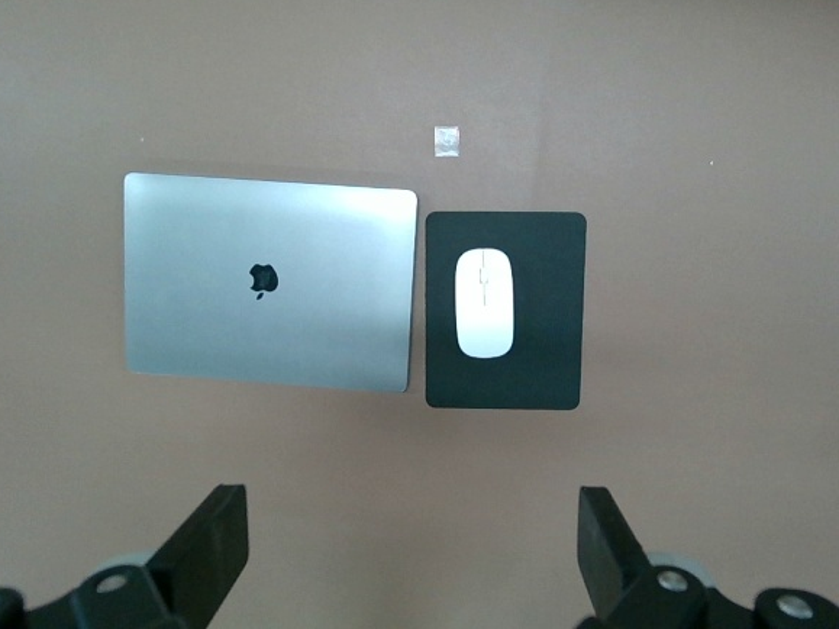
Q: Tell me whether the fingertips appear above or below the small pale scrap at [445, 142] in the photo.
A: below
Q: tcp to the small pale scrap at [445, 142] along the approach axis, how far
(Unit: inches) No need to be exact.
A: 16
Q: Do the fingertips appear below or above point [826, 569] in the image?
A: above
